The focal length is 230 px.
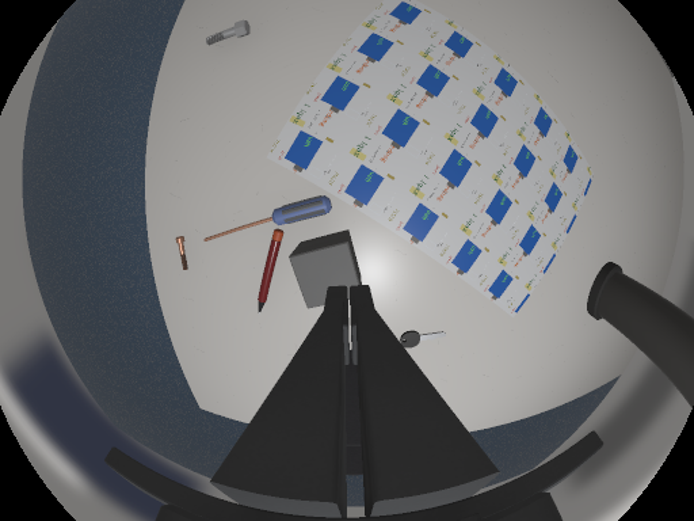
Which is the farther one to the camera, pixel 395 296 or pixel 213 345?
pixel 213 345

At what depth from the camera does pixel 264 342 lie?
0.748ft

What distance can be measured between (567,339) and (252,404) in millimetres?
480

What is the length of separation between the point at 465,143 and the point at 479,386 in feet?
0.964

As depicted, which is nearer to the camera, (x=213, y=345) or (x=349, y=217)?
(x=349, y=217)

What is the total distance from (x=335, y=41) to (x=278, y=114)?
0.082m

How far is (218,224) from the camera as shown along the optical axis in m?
0.187

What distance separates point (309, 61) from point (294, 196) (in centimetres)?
11.7

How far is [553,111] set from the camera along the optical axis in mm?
138

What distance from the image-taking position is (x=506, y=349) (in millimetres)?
230

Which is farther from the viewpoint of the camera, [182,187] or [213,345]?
[213,345]

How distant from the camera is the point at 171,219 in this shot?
18.6 cm

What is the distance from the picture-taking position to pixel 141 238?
90.8 cm

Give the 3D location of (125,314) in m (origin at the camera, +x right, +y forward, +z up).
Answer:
(-1.560, 1.089, -0.377)

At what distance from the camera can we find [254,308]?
0.214 m

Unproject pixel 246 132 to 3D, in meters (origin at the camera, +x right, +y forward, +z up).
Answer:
(-0.084, 0.161, 0.106)

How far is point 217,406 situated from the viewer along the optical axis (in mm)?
280
